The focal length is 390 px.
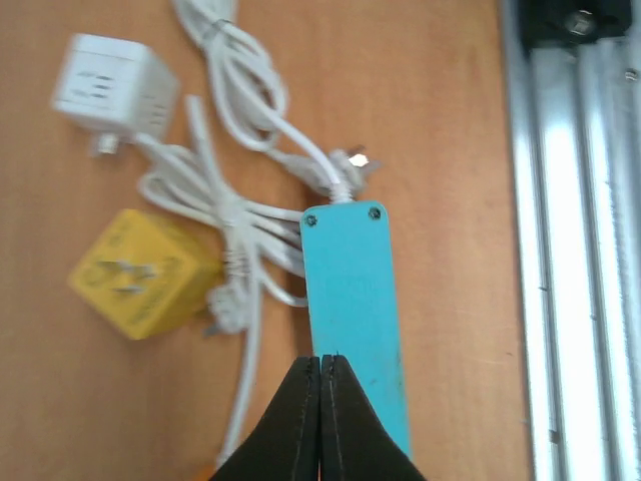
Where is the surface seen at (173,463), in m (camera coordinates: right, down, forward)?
(-0.101, 0.159, 0.274)

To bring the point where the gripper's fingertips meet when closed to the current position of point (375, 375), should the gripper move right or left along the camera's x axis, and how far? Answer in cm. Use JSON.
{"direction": "right", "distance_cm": 2.8}

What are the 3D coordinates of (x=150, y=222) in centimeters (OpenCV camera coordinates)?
(-10.0, -0.9, 23.5)

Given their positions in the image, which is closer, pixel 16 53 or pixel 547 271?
pixel 547 271

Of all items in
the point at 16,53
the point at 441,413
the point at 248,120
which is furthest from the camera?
the point at 16,53

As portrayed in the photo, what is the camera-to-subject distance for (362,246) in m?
0.20

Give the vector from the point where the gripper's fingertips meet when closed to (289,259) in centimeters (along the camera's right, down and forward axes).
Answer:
(-1.9, -1.9, 16.9)

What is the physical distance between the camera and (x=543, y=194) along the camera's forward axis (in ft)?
0.87

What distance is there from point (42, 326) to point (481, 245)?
13.09 inches

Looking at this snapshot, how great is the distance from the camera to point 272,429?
0.06 meters

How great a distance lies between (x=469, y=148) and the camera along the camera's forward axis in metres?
0.28

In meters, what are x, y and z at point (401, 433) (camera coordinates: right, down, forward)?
(0.042, 0.098, 0.196)

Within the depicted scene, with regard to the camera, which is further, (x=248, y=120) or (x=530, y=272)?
(x=248, y=120)

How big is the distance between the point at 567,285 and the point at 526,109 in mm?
124

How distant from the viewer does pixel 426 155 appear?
0.28 metres

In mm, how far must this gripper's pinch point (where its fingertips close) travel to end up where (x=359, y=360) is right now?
108

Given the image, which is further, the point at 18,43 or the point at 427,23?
the point at 18,43

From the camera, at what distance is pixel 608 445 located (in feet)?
0.79

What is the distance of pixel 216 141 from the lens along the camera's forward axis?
0.986 feet

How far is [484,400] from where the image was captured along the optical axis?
0.831 feet

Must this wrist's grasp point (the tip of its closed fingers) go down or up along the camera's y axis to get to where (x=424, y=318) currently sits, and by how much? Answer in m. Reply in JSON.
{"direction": "down", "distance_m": 0.021}

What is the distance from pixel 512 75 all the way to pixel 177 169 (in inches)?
9.75

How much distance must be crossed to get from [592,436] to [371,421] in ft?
0.85

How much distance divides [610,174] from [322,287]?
0.693ft

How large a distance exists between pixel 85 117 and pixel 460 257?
27.2cm

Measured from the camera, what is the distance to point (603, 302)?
0.25 metres

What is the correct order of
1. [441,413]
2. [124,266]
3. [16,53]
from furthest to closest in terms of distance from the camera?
[16,53] → [441,413] → [124,266]
